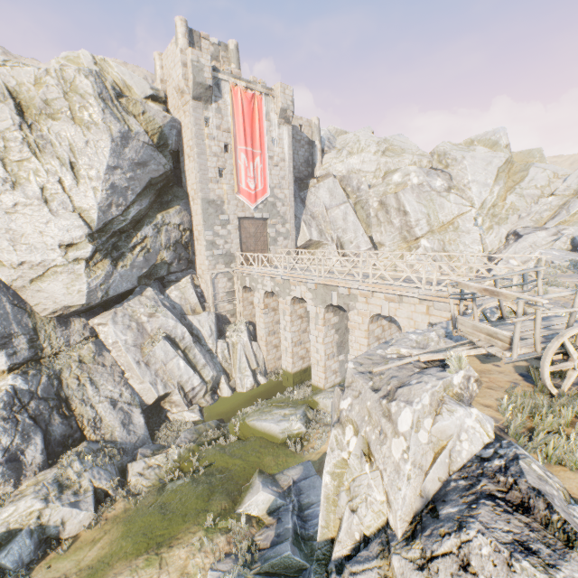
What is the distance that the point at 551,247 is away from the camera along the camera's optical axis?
22.0 meters

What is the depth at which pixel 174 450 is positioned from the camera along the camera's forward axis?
541 inches

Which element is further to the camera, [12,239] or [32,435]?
[12,239]

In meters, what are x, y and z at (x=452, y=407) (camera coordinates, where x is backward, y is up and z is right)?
(-3.65, -1.50, 2.06)

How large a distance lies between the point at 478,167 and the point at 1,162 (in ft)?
120

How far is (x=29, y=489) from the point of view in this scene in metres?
11.4

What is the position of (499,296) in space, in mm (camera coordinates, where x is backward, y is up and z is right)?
(-4570, -121, 3335)

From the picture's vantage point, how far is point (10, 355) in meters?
14.0

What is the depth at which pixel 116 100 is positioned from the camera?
724 inches

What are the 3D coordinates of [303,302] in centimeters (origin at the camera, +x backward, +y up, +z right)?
(-1989, -96, 103)

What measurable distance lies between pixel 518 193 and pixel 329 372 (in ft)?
84.1

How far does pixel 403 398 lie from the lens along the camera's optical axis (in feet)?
12.2

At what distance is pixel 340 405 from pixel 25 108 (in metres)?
22.9

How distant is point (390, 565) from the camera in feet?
9.32

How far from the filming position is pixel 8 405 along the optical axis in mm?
12852

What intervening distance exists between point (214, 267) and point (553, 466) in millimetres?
21297

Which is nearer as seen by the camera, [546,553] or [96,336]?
[546,553]

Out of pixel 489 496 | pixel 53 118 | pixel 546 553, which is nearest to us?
pixel 546 553

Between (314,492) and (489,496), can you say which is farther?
(314,492)

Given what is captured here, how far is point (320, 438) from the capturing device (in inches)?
530

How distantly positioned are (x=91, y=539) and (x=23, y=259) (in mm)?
13771

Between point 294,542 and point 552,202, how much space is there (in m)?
31.5

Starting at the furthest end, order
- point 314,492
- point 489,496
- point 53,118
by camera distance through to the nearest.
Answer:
point 53,118 → point 314,492 → point 489,496
